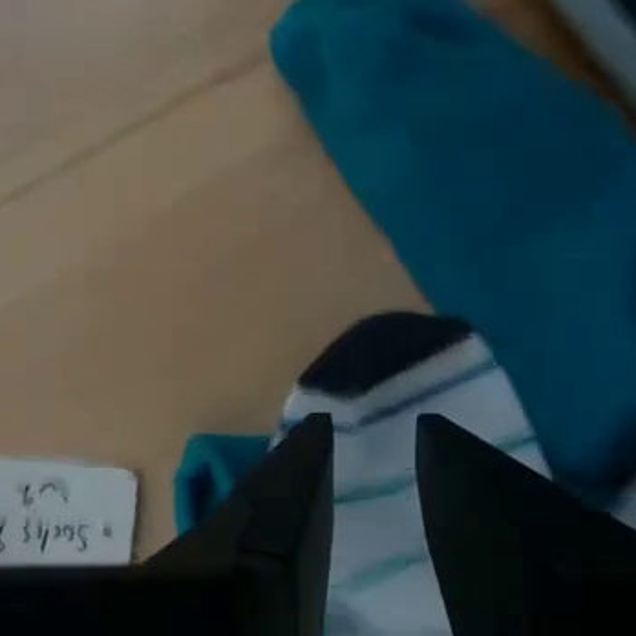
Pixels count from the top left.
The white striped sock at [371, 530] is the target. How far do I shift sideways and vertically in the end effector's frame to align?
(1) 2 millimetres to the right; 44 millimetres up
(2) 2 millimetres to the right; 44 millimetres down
2
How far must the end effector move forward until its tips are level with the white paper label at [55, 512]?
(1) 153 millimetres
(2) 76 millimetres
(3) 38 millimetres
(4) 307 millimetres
3
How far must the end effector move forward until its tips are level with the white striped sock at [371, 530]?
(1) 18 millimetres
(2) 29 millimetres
2
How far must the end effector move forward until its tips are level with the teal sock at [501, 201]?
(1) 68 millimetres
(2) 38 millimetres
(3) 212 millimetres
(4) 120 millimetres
1
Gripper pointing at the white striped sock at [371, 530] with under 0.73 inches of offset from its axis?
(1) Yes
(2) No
2
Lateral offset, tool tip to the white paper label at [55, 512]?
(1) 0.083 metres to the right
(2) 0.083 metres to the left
2
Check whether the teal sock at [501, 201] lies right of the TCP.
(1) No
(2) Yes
2
